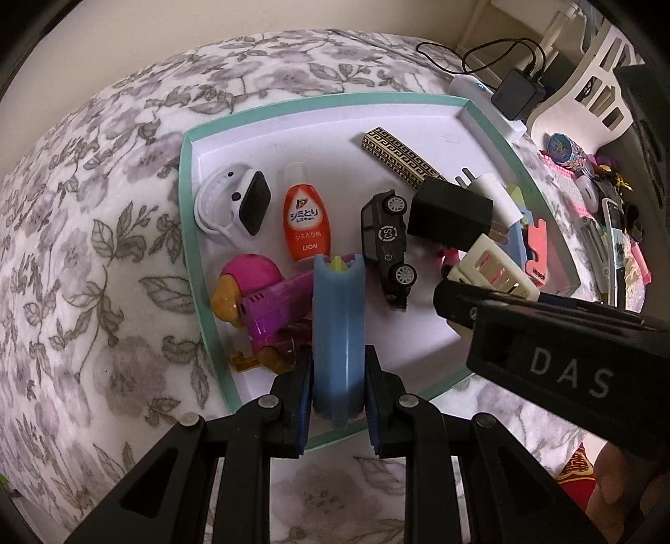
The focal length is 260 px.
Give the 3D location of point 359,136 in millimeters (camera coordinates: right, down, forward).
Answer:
(22, -133, 198)

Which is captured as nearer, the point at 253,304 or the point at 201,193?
the point at 253,304

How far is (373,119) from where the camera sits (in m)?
0.206

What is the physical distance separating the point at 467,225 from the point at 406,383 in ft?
0.342

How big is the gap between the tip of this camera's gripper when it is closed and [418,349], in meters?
0.061

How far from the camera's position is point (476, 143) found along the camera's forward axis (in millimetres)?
220

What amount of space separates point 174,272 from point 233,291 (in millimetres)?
77

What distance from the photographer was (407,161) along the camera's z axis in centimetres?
17.6

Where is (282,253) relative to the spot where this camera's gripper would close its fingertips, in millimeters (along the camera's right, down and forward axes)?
(-33, -57, 33)

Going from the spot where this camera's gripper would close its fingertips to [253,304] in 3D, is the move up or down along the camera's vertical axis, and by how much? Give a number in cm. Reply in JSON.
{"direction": "up", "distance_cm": 2.7}

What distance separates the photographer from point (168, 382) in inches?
5.36

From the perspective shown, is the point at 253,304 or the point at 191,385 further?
the point at 191,385

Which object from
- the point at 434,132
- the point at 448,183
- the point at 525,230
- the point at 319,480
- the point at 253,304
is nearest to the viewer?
the point at 253,304

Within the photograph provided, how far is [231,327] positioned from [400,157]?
0.172 m

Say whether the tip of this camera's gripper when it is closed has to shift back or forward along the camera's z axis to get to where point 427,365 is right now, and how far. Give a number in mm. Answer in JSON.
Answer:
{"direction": "forward", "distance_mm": 25}

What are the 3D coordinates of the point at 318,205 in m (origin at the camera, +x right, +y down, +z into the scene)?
(-0.009, -0.051, 0.154)

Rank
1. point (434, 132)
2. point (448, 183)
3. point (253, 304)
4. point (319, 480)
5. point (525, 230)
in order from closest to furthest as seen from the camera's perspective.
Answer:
point (253, 304) < point (319, 480) < point (448, 183) < point (525, 230) < point (434, 132)

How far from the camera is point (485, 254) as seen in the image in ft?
0.395

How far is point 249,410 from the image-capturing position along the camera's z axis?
75mm

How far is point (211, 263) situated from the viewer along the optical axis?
15.6 cm

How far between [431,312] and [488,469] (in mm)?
126

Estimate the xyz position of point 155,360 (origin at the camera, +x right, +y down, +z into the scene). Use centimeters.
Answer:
(-12.1, 4.9, 13.9)

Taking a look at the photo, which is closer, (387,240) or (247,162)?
(387,240)

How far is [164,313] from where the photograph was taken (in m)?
0.148

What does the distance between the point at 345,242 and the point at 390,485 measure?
0.169 metres

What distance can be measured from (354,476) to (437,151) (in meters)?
0.274

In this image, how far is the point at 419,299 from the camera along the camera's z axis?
166 millimetres
